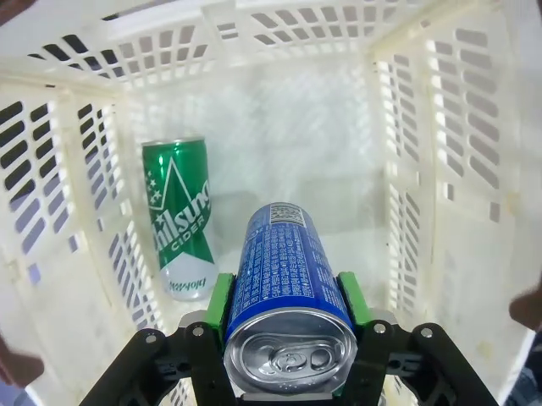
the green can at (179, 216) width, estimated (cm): 4.7
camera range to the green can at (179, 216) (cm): 22.5
